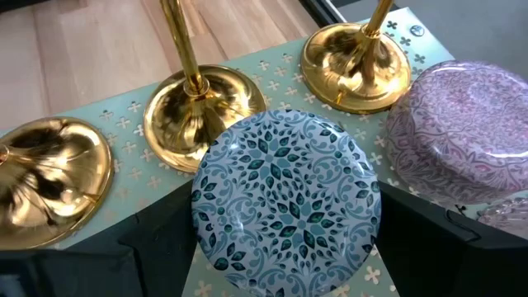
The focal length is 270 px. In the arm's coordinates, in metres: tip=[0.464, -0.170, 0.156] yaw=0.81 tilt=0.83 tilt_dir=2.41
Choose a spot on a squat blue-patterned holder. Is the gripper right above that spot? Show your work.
Squat blue-patterned holder: pixel (287, 202)
Spot straight below the gripper: (289, 193)
Offset right in the image ≈ -0.003 m
Offset up in the image ≈ -0.010 m
Image right, in the arm's axes = (cos(yaw), sin(yaw)) = (cos(0.81), sin(0.81)) = (0.689, 0.724)
Image up, in the arm's axes = (-sin(yaw), cos(yaw)) = (-0.724, 0.689)
Move = offset right * image right + offset up * image up = -0.003 * (0.689, 0.724) + (-0.010) * (-0.724, 0.689) = (0.005, -0.009) m
Goal = tip + move = (0.464, -0.170) + (0.005, -0.009) = (0.469, -0.179) m
Length of the move = sqrt(0.005^2 + (-0.009)^2) = 0.010 m
Lined up (within 0.02 m)? 0.010 < 0.02, so yes
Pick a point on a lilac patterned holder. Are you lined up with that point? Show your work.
Lilac patterned holder: pixel (462, 131)
Spot straight below the gripper: (289, 193)
Offset right in the image ≈ 0.067 m
Offset up in the image ≈ 0.021 m
Image right, in the arm's axes = (cos(yaw), sin(yaw)) = (cos(0.81), sin(0.81)) = (0.689, 0.724)
Image up, in the arm's axes = (-sin(yaw), cos(yaw)) = (-0.724, 0.689)
Move = offset right * image right + offset up * image up = 0.067 * (0.689, 0.724) + 0.021 * (-0.724, 0.689) = (0.031, 0.063) m
Goal = tip + move = (0.464, -0.170) + (0.031, 0.063) = (0.495, -0.107) m
Length of the move = sqrt(0.031^2 + 0.063^2) = 0.070 m
Lined up (within 0.02 m)? 0.070 >= 0.02, so no
